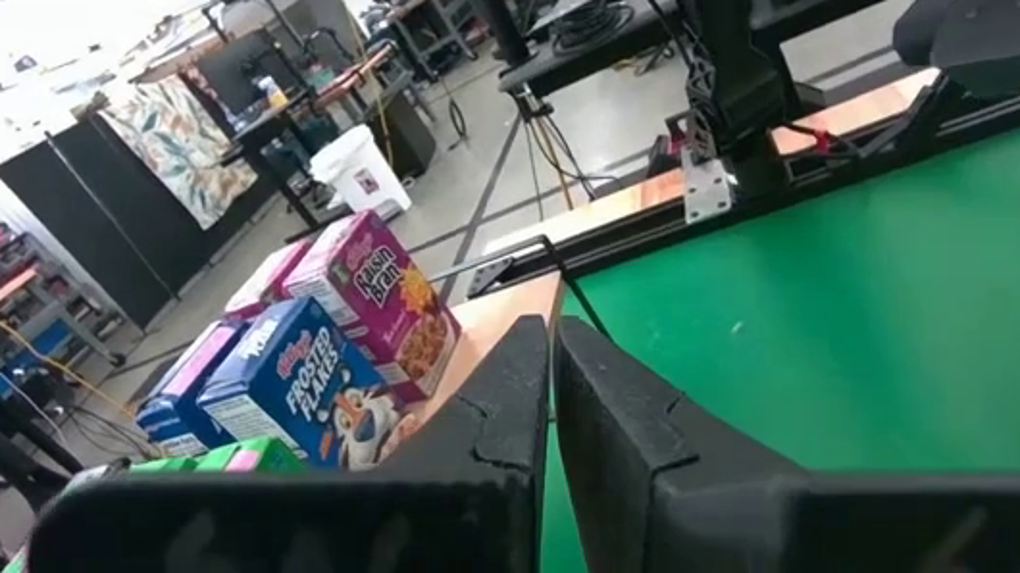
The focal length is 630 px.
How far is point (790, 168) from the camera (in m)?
0.66
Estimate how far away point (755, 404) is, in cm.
46.5
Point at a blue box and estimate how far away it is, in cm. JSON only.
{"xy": [297, 389], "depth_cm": 32.8}
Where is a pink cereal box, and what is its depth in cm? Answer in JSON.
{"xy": [266, 283], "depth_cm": 43.1}
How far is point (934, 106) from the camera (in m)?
0.56
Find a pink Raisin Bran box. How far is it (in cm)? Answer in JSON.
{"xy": [357, 272], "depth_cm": 40.8}
